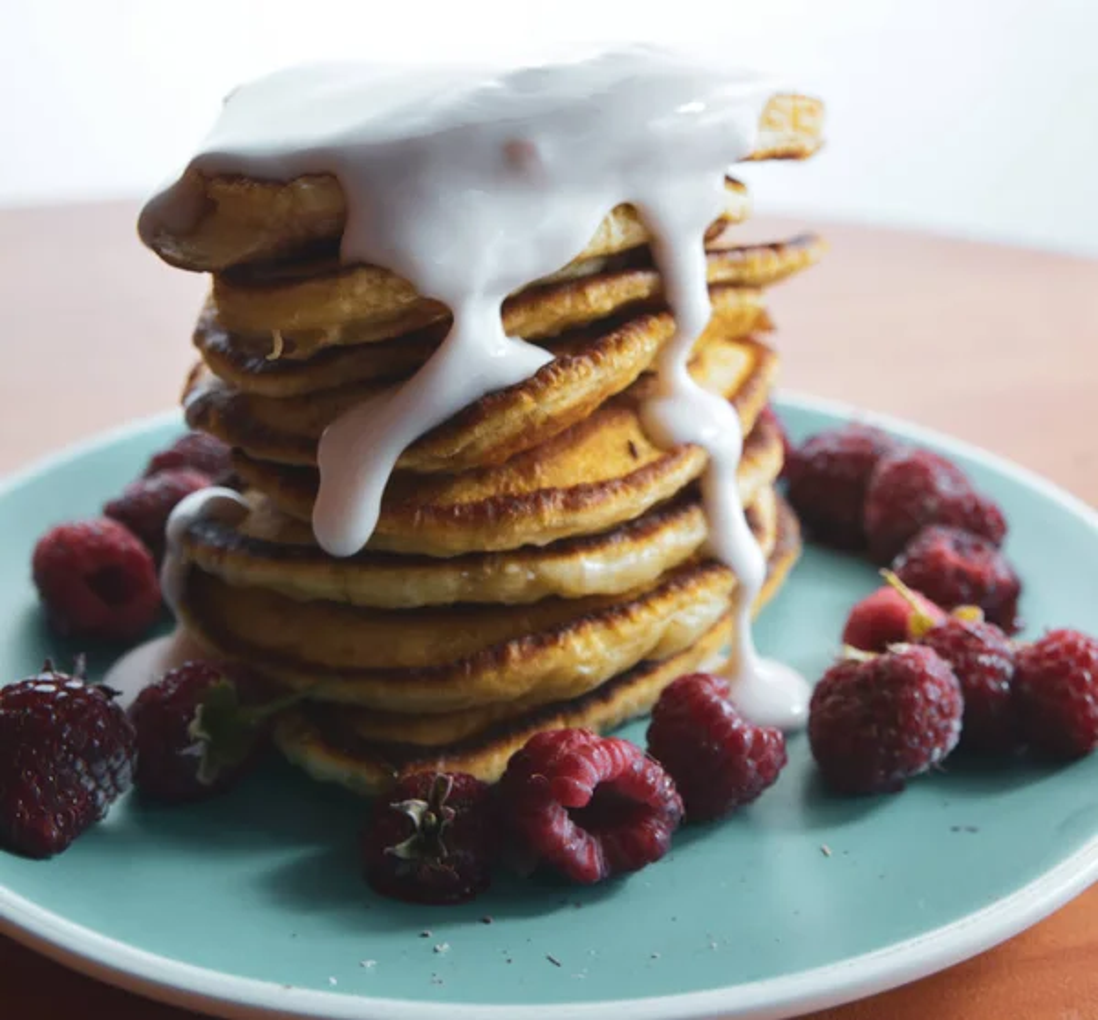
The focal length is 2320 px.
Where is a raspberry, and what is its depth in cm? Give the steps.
Position in the image: (588, 804)
Endpoints: (502, 779), (674, 830)
Size in pixels = √((674 − 502)² + (830 − 779)²) = 179 px
True size ≈ 2.3 cm
Depth = focal length × true size / size in pixels = 2320 × 2.3 / 179 = 29.8 cm
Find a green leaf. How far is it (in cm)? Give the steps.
Position in the image: (222, 731)
Endpoints: (215, 781), (226, 680)
Size in pixels = √((226 − 215)² + (781 − 680)²) = 102 px
True size ≈ 1.4 cm
Depth = focal length × true size / size in pixels = 2320 × 1.4 / 102 = 31.8 cm
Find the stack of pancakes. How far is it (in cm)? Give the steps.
Position in the image: (476, 499)
Endpoints: (185, 575), (767, 394)
Size in pixels = √((767 − 185)² + (575 − 394)²) = 609 px
True size ≈ 8.3 cm
Depth = focal length × true size / size in pixels = 2320 × 8.3 / 609 = 31.6 cm
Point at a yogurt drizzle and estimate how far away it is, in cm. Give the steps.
Position in the image: (502, 235)
Endpoints: (337, 65), (804, 713)
Size in pixels = √((804 − 337)² + (713 − 65)²) = 799 px
True size ≈ 10.6 cm
Depth = focal length × true size / size in pixels = 2320 × 10.6 / 799 = 30.8 cm
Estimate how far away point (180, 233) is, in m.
0.32
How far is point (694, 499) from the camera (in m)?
0.33
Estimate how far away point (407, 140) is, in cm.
30.0
